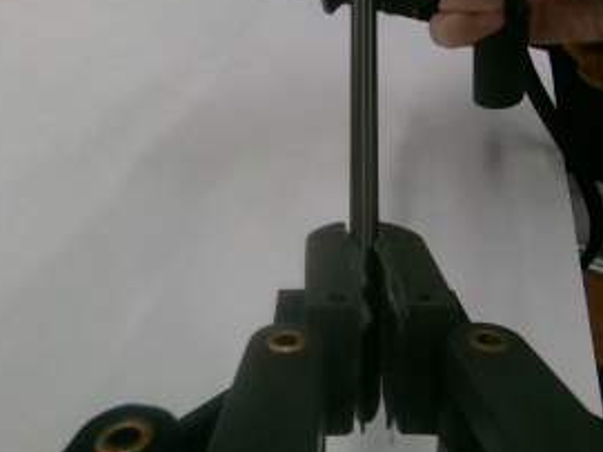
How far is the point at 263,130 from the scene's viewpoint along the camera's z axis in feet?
0.989

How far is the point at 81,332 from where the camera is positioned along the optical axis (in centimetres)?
18.0

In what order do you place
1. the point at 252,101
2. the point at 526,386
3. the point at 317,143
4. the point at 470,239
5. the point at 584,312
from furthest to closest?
the point at 252,101, the point at 317,143, the point at 470,239, the point at 584,312, the point at 526,386

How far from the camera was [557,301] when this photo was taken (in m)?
0.222

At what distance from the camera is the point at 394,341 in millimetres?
81

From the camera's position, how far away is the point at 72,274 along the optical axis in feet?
0.656

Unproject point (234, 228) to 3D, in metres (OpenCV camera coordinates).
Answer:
(-0.032, 0.001, 0.233)

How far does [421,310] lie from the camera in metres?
0.076

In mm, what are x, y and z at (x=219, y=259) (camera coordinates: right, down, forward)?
(-37, 15, 217)

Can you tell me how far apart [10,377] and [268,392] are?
0.469 feet

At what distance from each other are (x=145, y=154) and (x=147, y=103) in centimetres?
5.6

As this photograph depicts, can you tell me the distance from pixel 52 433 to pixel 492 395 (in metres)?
0.145

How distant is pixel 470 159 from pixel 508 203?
0.145ft

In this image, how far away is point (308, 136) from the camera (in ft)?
0.992

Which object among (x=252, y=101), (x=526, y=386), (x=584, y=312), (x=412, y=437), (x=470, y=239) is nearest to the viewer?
(x=526, y=386)

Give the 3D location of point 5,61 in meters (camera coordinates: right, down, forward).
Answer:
(-0.197, -0.110, 0.326)

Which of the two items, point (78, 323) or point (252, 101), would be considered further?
point (252, 101)

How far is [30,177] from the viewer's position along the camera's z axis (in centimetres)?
24.3

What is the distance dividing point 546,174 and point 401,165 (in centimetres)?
9.7

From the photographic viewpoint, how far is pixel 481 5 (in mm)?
222

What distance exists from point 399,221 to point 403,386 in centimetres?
18.0

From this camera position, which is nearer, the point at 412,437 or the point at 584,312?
the point at 412,437

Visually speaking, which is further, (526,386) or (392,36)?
(392,36)
